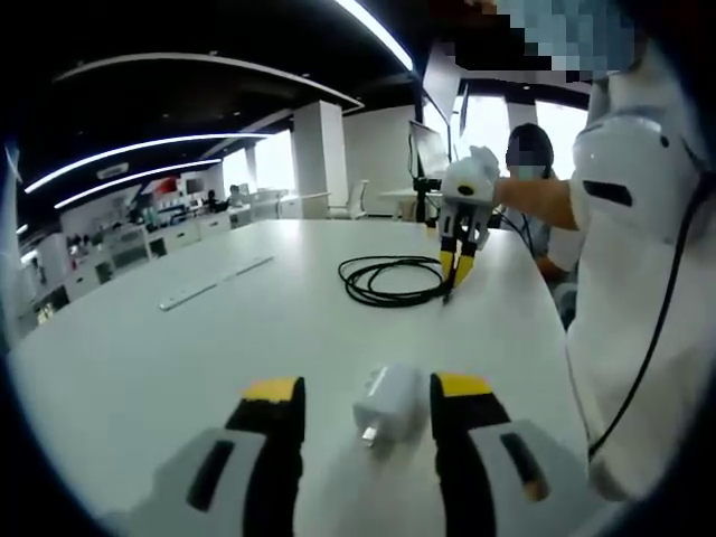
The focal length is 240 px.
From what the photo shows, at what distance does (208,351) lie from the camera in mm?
222

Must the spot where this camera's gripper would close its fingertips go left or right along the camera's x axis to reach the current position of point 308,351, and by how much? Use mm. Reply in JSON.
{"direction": "left", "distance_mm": 54}

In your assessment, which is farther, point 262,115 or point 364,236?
point 262,115

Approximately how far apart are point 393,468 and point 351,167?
518.1cm

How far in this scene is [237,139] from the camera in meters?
4.89

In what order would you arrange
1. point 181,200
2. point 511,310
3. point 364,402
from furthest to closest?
point 181,200 > point 511,310 > point 364,402

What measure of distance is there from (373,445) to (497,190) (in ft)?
1.29

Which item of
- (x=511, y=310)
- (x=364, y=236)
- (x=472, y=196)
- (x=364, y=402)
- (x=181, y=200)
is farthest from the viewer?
(x=181, y=200)

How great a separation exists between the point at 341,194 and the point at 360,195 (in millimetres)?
1470

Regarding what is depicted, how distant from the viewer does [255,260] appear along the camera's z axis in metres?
0.53

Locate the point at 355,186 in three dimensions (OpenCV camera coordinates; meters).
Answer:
(-0.097, -1.102, 3.052)

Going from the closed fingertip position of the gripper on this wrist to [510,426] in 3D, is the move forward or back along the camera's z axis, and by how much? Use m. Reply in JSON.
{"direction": "back", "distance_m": 0.070}

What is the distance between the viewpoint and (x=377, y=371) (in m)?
0.15

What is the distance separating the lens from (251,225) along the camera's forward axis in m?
1.08

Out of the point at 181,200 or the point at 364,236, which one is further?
the point at 181,200

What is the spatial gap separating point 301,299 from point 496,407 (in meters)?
0.30

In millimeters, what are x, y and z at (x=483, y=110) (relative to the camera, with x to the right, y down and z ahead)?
(2309, -2995, 3280)

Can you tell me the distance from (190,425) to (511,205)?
1.748ft

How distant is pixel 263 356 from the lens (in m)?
0.22

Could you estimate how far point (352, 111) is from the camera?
14.205 ft

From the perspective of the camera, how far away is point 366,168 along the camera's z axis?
464.0cm

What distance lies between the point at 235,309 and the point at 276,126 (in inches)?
227.78

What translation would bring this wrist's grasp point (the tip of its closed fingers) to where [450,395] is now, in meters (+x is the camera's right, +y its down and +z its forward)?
(0.040, 0.003, -0.041)

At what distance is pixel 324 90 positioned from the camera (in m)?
3.08

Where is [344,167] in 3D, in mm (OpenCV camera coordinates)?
(-367, -2011, 4402)

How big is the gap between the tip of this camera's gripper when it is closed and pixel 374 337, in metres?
0.13

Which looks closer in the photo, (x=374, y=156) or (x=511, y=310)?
(x=511, y=310)
